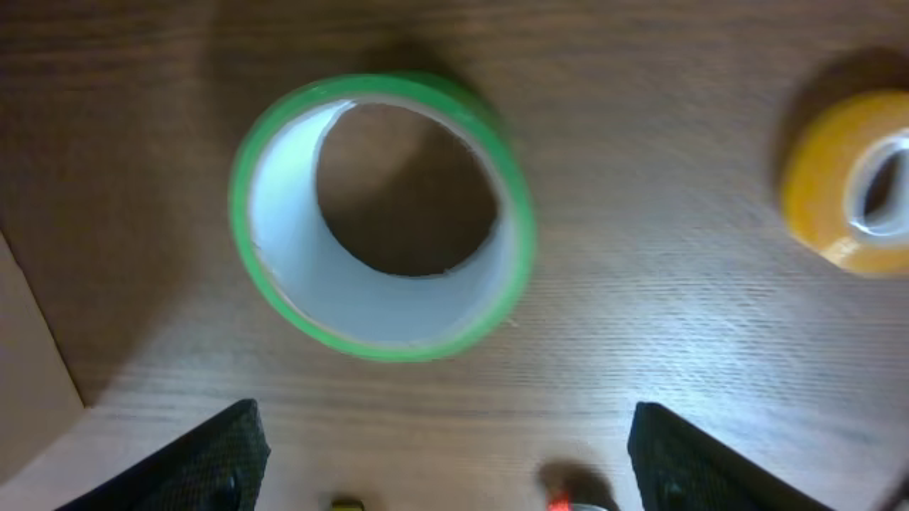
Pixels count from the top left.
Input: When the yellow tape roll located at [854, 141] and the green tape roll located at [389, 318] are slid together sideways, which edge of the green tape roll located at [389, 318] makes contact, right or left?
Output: right
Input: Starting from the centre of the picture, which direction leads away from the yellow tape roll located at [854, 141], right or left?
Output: left
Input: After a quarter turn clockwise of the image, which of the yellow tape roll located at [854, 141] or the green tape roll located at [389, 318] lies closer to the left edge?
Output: the green tape roll
